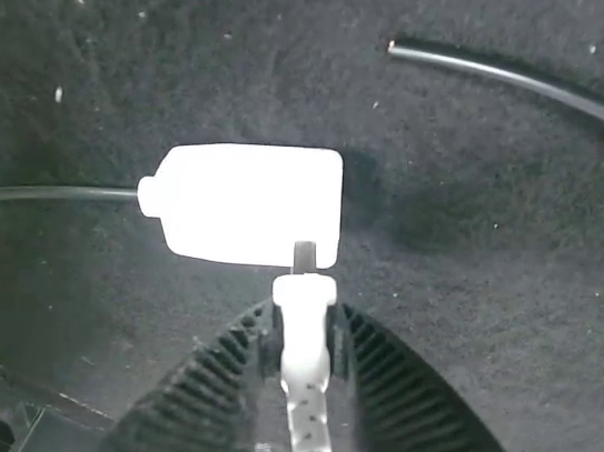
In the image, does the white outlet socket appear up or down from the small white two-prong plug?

up

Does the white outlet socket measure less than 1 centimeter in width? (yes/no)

no

